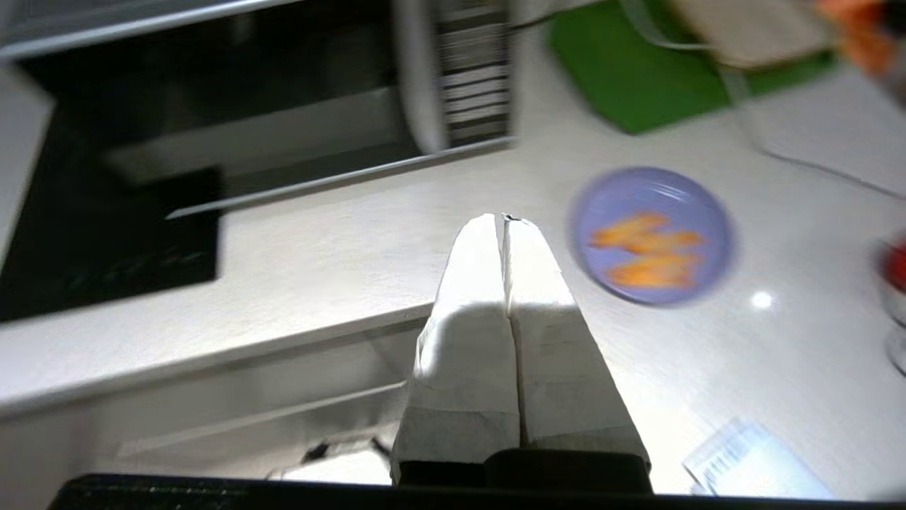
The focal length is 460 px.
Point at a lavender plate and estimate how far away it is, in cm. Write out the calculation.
Location: (637, 190)
Endpoints: (573, 235), (732, 235)
Size in the image = 732 - 573 = 159 px
Physical size ≈ 20.1 cm
Distance from the camera = focal length * physical size / size in the image = 460 * 20.1 / 159 = 58.2 cm
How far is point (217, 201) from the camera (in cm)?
59.7
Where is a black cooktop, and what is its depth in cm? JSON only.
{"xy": [95, 252], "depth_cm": 66.0}
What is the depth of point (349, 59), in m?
0.475
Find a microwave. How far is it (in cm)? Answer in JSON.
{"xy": [237, 101], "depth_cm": 48.0}
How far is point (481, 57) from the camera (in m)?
0.508
